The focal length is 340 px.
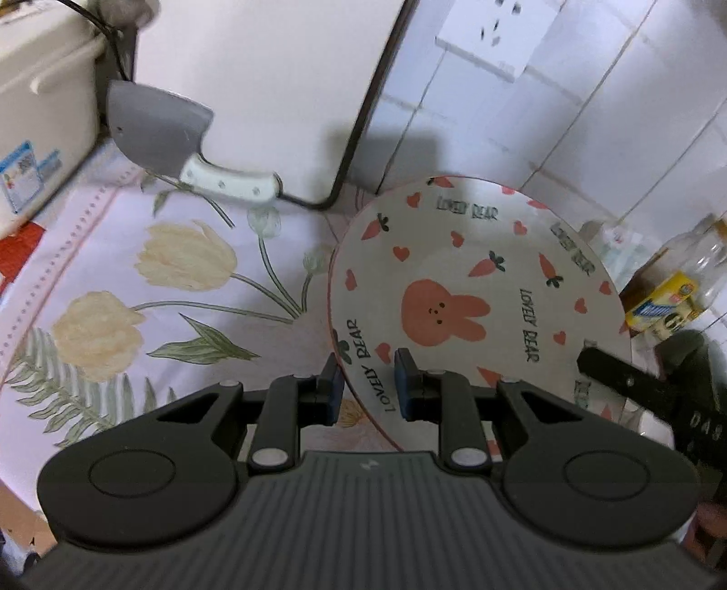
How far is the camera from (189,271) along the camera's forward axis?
0.279m

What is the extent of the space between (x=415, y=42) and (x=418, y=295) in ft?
0.796

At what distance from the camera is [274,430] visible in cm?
7.0

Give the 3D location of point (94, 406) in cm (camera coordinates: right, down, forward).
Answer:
(-21.2, 9.7, 18.7)

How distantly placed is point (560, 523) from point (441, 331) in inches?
5.74

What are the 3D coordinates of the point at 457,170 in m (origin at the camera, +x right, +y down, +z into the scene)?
(0.103, -0.127, 0.366)

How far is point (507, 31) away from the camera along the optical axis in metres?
0.225

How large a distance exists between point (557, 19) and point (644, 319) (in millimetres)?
438

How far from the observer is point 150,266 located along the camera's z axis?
26.6cm

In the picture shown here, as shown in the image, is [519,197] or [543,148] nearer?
[519,197]

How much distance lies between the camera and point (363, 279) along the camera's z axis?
0.582ft

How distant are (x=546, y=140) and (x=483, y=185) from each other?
0.558 ft

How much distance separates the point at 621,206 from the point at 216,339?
47.8 centimetres

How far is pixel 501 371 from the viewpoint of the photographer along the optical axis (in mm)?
176

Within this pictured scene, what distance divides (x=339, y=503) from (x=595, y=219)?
45.4 cm

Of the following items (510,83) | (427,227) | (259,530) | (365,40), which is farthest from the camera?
(510,83)

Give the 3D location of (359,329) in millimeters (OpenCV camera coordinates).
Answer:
(-3, 22, 159)

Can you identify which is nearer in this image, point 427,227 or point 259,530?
point 259,530

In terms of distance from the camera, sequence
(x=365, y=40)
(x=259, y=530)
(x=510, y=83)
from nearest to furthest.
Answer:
(x=259, y=530) < (x=365, y=40) < (x=510, y=83)

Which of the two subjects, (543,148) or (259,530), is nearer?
(259,530)

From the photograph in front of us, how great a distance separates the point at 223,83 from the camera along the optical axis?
0.894 ft

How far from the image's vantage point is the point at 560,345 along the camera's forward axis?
0.188m

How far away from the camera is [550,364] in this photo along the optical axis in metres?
0.181
